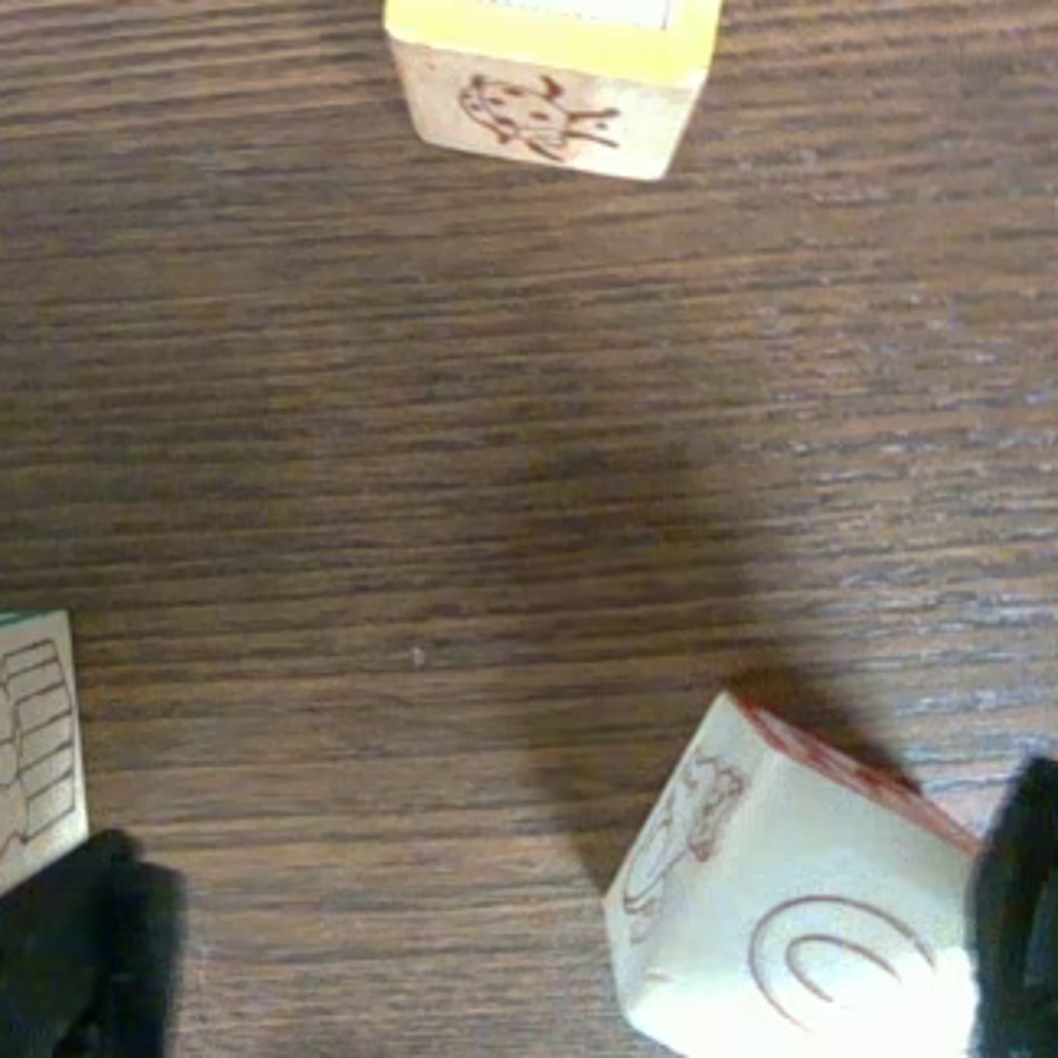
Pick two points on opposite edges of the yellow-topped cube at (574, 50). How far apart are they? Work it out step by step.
True span ≈ 3.1 cm
Opposite edges: (393, 50), (713, 50)
Span in the image = 713 − 393 = 320 px
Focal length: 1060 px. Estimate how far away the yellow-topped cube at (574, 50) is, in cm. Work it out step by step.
Depth = focal length × true span ÷ span in the image = 1060 × 3.1 ÷ 320 = 10.3 cm
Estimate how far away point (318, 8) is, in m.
0.131
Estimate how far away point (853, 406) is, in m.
0.132
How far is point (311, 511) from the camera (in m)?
0.132
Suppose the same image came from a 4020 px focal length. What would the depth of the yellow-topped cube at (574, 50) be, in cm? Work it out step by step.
Depth = focal length × true span ÷ span in the image = 4020 × 3.1 ÷ 320 = 38.9 cm
